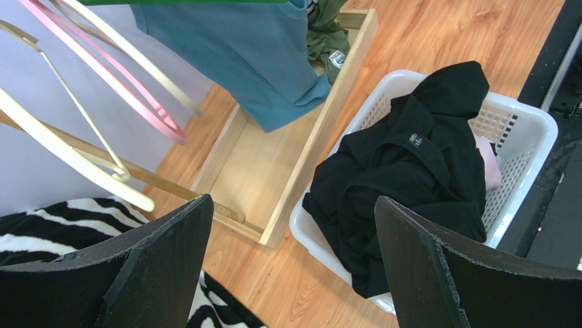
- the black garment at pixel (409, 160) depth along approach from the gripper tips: 0.175 m
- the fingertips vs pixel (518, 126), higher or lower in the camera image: lower
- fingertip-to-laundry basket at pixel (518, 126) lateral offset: 0.333 m right
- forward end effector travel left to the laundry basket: 0.248 m
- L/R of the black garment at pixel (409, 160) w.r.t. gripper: right
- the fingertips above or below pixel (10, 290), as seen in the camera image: above
